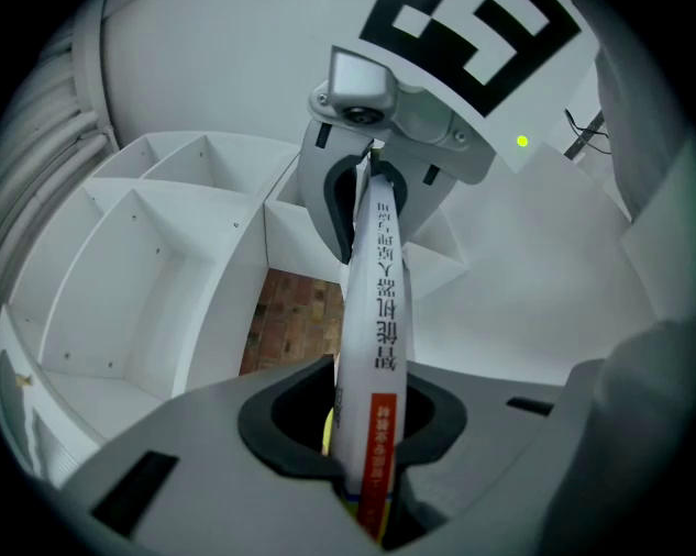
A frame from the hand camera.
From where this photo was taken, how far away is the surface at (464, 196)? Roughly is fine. Around 0.43 metres.
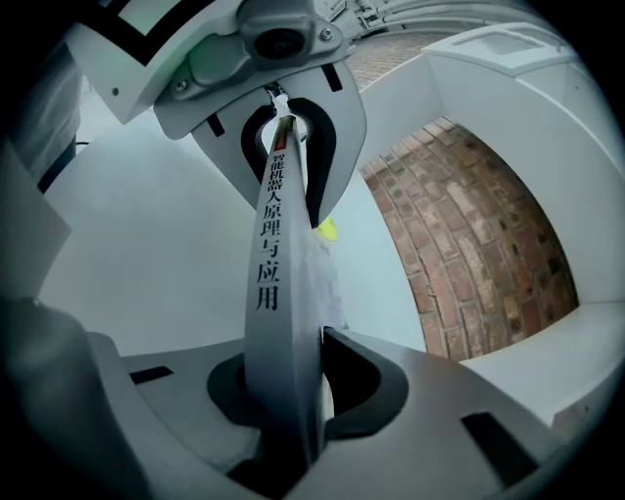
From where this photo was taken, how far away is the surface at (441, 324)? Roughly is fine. Around 0.31 metres.
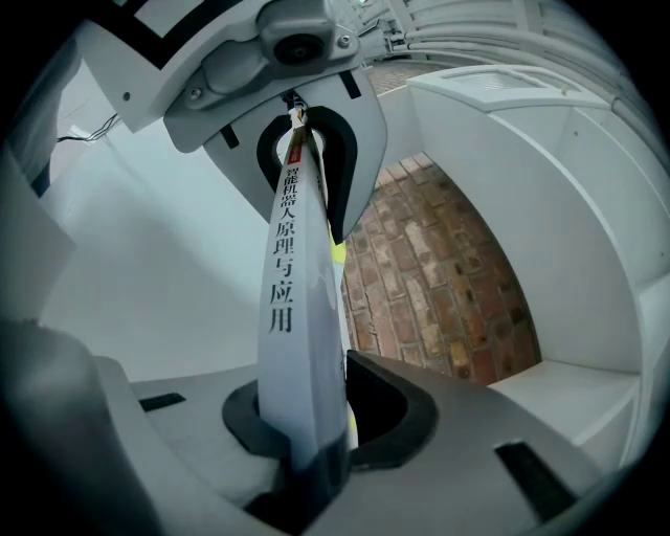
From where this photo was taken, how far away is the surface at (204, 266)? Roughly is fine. Around 0.19 metres.
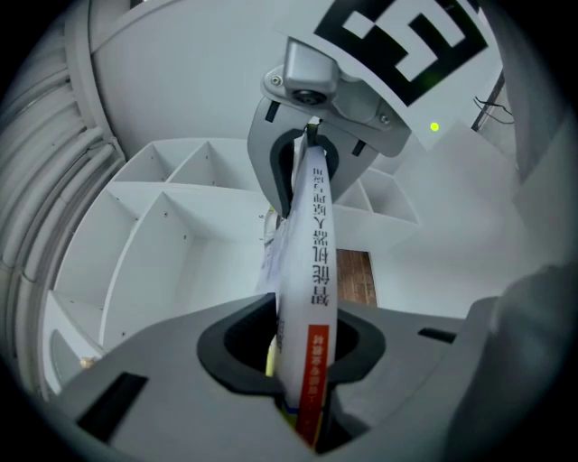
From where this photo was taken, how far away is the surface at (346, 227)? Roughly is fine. Around 0.40 metres.
